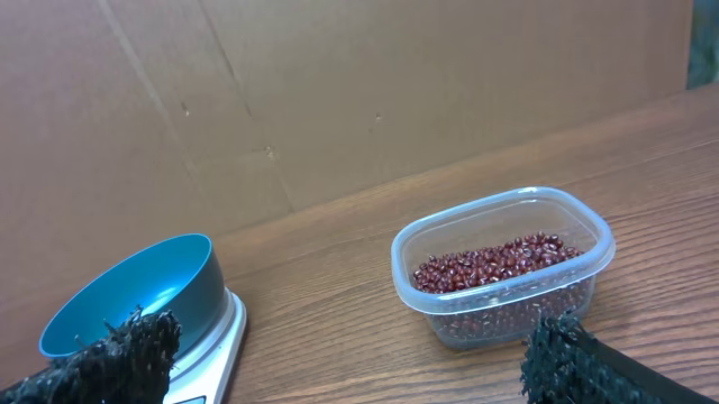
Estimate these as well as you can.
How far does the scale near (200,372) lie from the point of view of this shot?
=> 34.1 centimetres
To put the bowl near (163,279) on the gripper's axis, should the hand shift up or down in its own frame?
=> down
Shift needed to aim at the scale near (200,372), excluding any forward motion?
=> 14.8 centimetres to the left / 21.8 centimetres down
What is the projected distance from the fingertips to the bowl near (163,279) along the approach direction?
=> 28.5 centimetres
